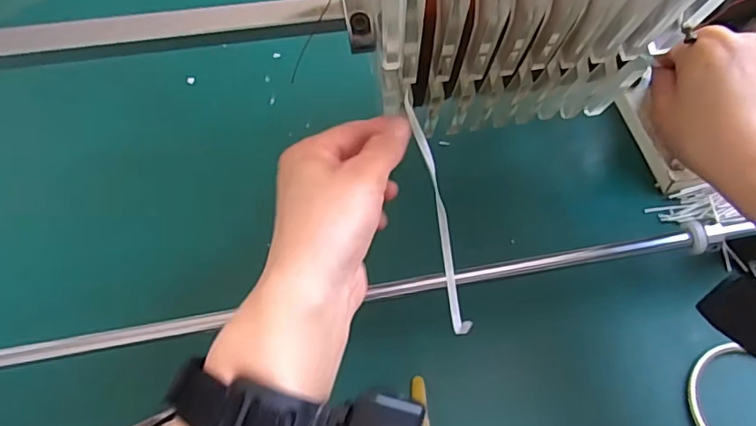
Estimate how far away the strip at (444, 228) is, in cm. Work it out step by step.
Edges: (409, 95), (464, 335)
Real size ≈ 15.1 cm
Apparent size = √((464 − 409)² + (335 − 95)²) = 246 px
Focal length ≈ 540 px
Depth = focal length × real size / apparent size = 540 × 15.1 / 246 = 33.1 cm
